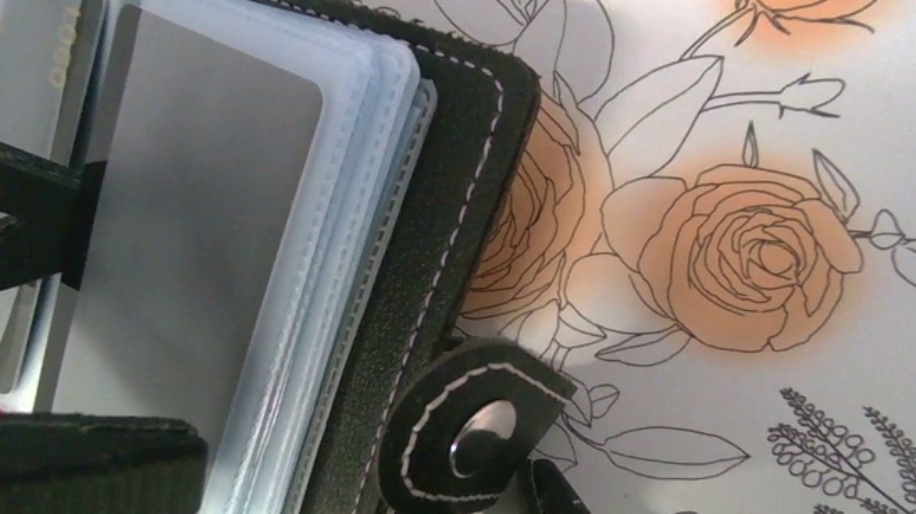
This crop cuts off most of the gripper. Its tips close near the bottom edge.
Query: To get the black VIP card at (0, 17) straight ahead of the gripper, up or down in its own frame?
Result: up
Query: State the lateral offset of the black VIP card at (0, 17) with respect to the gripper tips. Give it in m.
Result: left by 0.096 m
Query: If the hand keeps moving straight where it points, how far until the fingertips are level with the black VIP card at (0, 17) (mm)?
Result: 49 mm
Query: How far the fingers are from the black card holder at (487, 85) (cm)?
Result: 6.2 cm
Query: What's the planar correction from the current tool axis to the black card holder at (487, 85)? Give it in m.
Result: left by 0.002 m and up by 0.060 m
